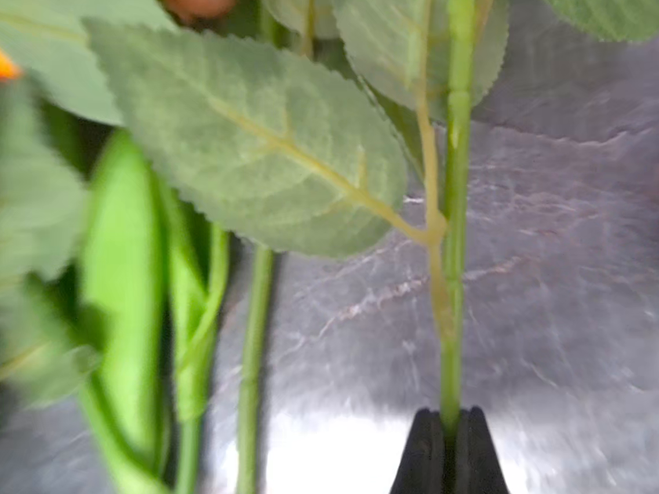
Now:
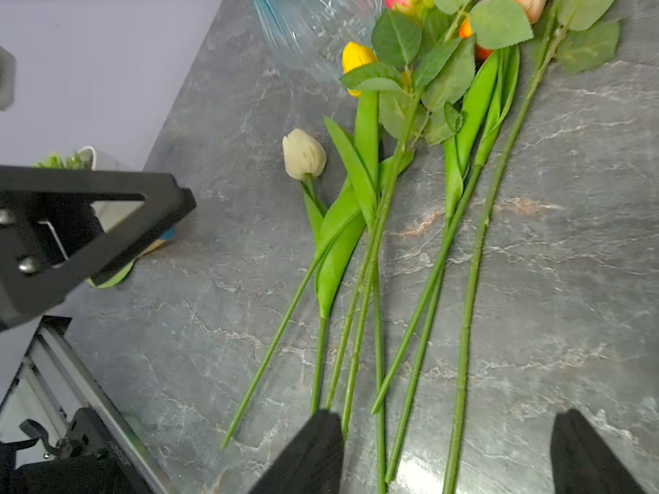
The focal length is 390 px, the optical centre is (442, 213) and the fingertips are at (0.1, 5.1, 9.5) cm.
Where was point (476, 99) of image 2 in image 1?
[119, 273]
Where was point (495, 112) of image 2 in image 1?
[190, 292]
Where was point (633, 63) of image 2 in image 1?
[489, 126]
